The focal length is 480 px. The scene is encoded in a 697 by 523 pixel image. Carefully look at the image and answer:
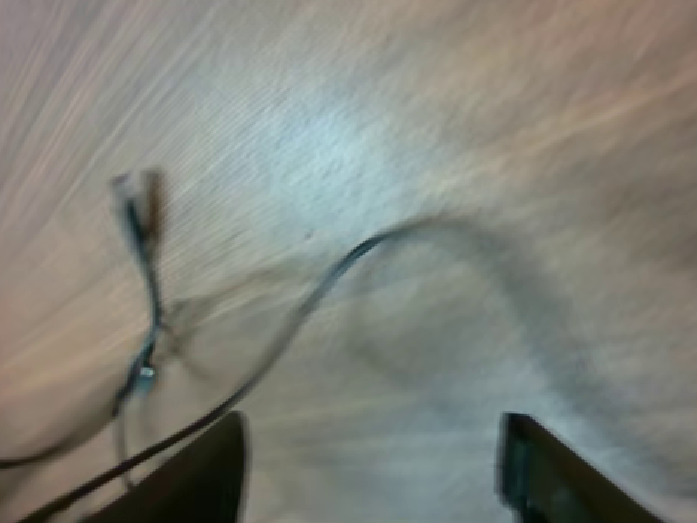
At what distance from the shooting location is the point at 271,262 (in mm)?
219

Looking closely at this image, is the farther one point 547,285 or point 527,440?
point 547,285

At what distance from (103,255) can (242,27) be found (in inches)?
7.00

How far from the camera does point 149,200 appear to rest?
0.839ft

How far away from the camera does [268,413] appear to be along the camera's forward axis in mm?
258

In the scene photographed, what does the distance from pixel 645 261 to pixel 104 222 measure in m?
0.27

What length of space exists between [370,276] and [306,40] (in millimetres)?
89

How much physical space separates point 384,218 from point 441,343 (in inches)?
2.03

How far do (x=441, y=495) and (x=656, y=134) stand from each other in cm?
16.4

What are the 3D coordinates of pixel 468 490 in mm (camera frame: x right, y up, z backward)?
(50, -95, -197)

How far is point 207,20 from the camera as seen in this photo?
19.5cm

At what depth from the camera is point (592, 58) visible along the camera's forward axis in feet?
0.41

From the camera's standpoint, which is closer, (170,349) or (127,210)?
(127,210)

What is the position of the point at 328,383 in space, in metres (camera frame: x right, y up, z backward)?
(-0.009, -0.056, -0.223)

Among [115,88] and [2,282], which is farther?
[2,282]

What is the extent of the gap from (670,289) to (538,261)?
0.123 ft

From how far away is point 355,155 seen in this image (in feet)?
0.58

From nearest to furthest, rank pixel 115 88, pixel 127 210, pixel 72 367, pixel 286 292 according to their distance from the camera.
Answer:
pixel 286 292 → pixel 115 88 → pixel 127 210 → pixel 72 367

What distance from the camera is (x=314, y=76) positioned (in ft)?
0.57

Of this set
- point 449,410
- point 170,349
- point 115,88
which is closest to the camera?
point 449,410

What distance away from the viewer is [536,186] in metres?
0.14

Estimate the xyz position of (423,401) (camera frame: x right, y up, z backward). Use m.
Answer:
(0.031, -0.057, -0.195)

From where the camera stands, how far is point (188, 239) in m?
0.25
